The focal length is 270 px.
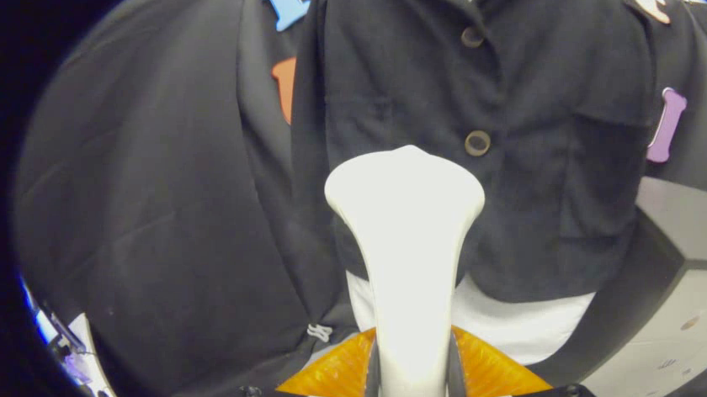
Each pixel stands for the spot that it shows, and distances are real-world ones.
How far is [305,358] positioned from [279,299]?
0.414 metres

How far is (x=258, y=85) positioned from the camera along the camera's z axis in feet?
2.564

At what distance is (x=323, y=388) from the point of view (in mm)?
76

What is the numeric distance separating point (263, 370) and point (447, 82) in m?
1.587

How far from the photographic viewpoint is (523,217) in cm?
22.1

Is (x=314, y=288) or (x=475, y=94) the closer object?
(x=475, y=94)

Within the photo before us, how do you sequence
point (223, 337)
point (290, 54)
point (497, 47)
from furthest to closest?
point (223, 337)
point (290, 54)
point (497, 47)

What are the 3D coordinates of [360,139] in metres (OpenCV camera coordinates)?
(0.005, -0.066, 0.258)

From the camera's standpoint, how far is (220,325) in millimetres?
943

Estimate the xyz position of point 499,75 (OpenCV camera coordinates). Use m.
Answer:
(0.117, -0.128, 0.187)

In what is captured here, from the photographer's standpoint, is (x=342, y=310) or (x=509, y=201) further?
(x=342, y=310)

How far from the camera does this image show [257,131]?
85.0cm

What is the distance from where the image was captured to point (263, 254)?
1.009 m

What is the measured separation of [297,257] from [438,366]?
105.5 cm

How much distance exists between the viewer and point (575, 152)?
183 millimetres

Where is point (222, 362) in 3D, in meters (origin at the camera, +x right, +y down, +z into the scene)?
(-0.732, 0.876, 0.986)

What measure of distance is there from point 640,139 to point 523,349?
36.1cm

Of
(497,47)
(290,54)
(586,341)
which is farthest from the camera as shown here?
(290,54)

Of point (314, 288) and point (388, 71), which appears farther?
point (314, 288)

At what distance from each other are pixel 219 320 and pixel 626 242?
1.294m

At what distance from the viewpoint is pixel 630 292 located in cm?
18.5

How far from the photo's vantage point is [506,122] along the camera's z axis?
7.75 inches

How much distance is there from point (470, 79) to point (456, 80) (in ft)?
0.039
